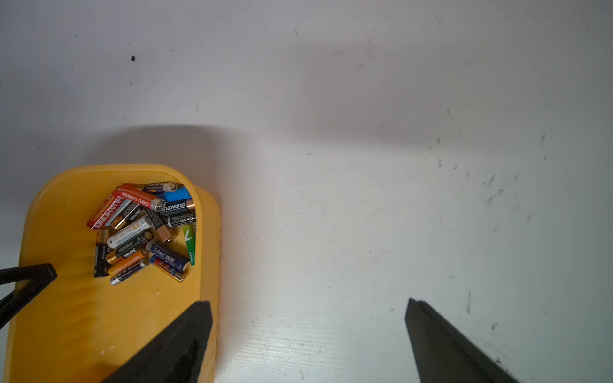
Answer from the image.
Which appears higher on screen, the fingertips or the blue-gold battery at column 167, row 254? the blue-gold battery at column 167, row 254
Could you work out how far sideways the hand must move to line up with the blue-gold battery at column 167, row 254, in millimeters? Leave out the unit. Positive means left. +155
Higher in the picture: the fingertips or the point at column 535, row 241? the point at column 535, row 241
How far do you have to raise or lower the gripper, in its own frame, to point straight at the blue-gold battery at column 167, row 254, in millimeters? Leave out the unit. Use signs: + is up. -77
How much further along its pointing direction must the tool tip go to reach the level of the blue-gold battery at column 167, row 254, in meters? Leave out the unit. 0.118
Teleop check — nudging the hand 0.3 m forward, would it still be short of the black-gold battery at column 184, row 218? no
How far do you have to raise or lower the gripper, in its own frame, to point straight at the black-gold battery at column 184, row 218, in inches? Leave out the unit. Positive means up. -1.8
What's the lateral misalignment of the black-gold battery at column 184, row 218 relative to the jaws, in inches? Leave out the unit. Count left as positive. +5.4
